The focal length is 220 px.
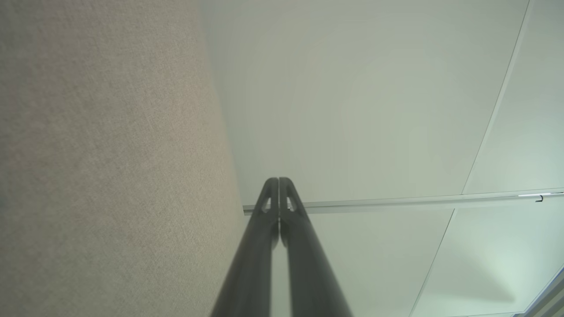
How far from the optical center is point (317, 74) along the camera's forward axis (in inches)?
20.55

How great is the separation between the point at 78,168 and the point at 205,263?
0.733 feet

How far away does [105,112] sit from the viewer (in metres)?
0.155

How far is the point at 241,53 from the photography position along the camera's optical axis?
1.820 feet

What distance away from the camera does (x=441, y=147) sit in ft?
1.877

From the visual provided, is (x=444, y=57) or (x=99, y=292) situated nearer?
(x=99, y=292)

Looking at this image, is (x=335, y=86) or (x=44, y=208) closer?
(x=44, y=208)

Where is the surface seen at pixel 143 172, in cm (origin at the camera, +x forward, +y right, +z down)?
(19.1, -12.0, 1.7)

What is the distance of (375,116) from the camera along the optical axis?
54.1cm

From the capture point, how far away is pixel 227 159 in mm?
428

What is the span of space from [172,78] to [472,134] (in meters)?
0.705

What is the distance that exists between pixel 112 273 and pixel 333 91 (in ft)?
1.679

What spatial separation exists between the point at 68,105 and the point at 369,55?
526mm

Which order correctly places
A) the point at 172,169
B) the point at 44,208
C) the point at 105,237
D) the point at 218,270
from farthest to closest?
the point at 218,270 → the point at 172,169 → the point at 105,237 → the point at 44,208

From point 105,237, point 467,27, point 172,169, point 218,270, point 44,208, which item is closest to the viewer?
point 44,208

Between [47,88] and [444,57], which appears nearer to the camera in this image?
[47,88]

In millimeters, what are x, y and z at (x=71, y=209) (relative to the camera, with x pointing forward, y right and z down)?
(132, -131, 36)

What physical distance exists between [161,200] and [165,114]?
8.7cm

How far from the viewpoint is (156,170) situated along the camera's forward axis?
0.207 meters

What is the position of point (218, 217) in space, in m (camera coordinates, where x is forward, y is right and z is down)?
(0.365, -0.102, 0.108)

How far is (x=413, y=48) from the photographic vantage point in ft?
1.561

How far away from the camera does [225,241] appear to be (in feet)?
1.288

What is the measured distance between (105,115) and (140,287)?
0.149 meters
